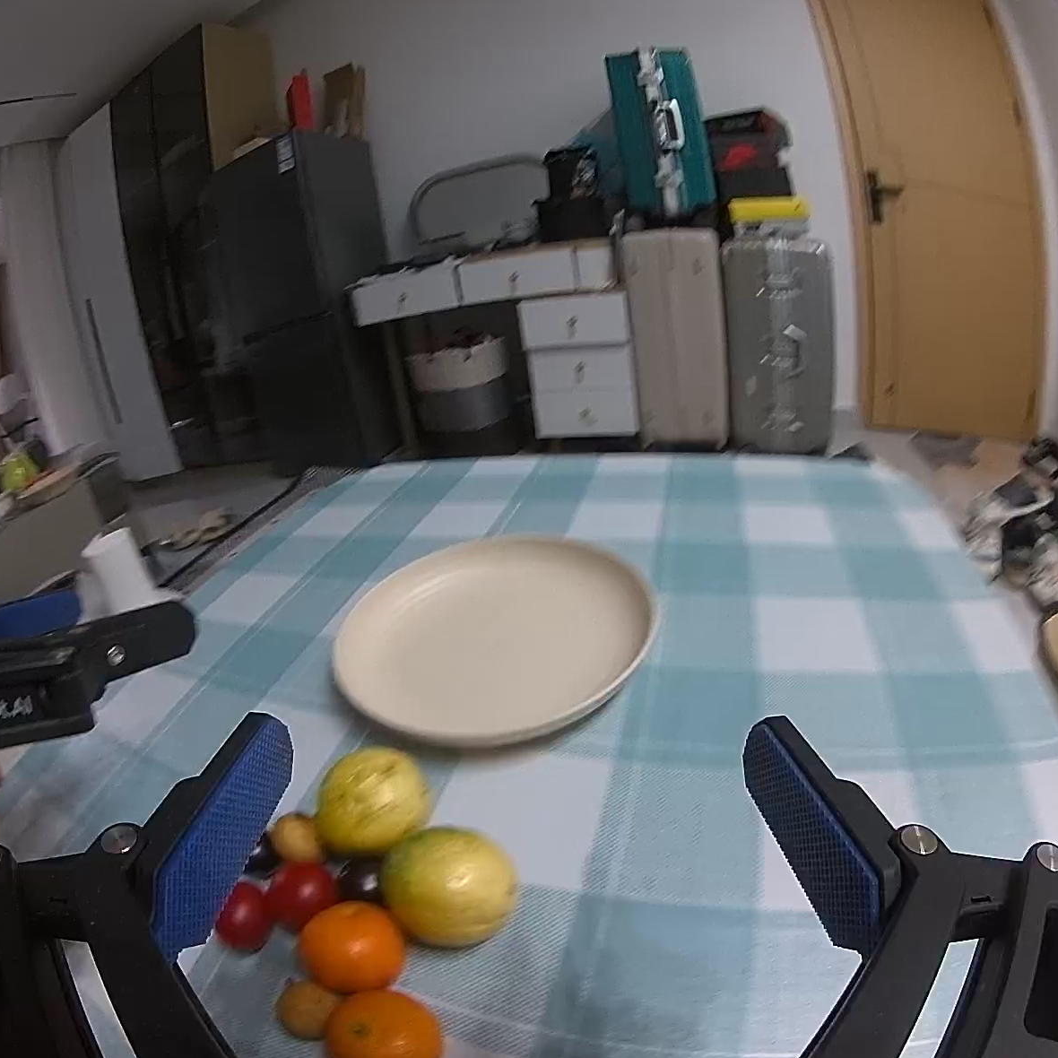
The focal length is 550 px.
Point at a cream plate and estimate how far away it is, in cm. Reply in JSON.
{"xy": [489, 644], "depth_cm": 34.6}
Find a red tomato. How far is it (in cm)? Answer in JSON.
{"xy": [300, 890], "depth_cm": 18.1}
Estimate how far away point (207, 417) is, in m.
2.43
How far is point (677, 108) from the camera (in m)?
1.18
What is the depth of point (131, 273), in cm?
204.5
